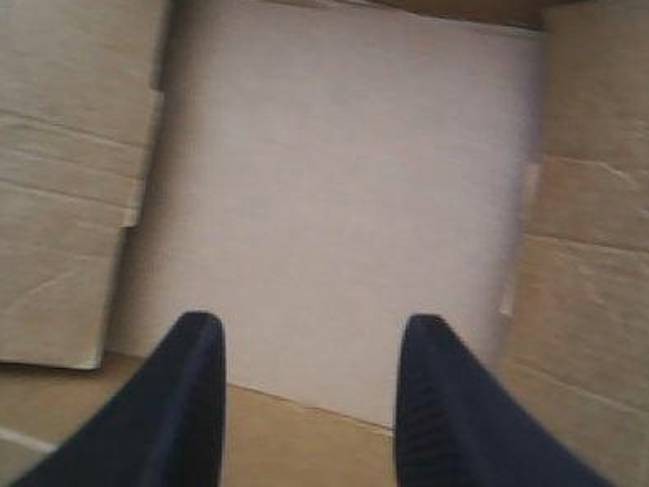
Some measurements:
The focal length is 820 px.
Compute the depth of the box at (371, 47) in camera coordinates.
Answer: about 35.2 centimetres
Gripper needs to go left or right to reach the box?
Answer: right
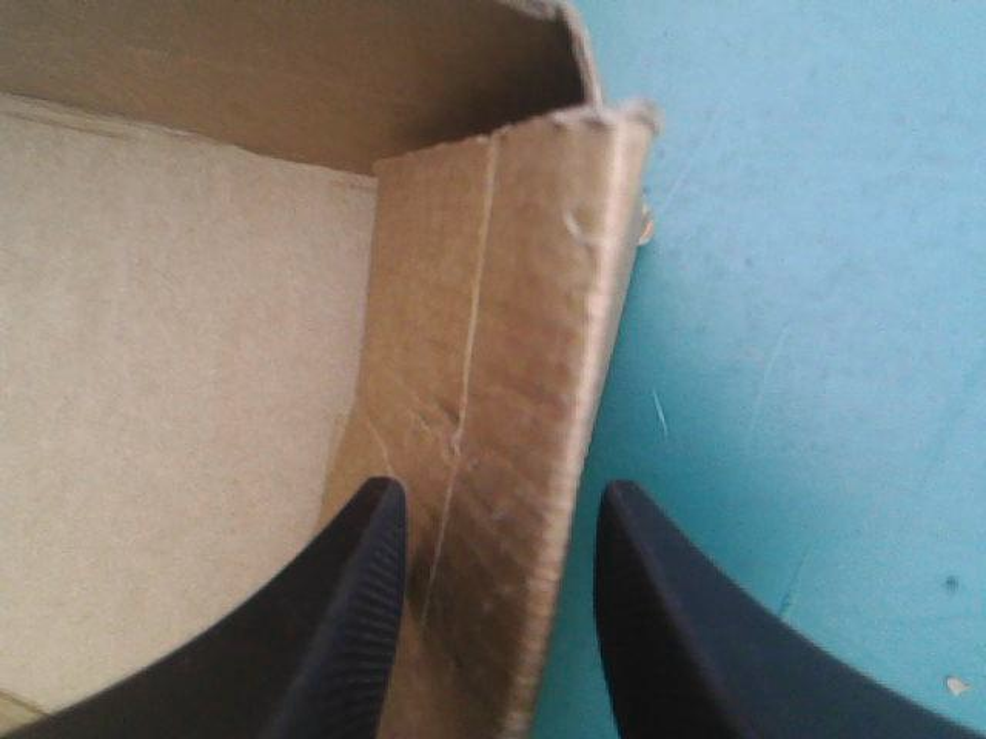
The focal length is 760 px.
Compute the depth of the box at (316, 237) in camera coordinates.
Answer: about 21.1 centimetres
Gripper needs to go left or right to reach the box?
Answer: left
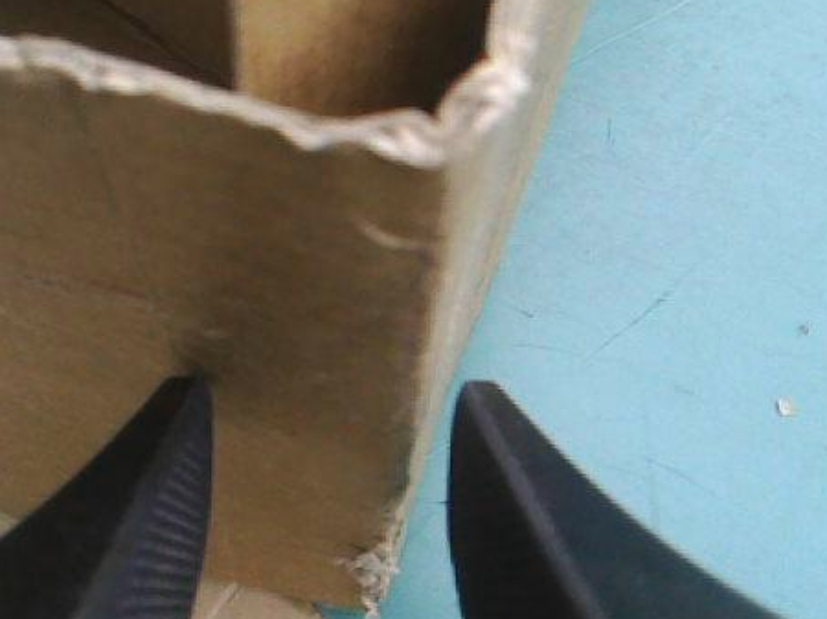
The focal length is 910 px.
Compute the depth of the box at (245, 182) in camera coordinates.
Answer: about 8.2 centimetres
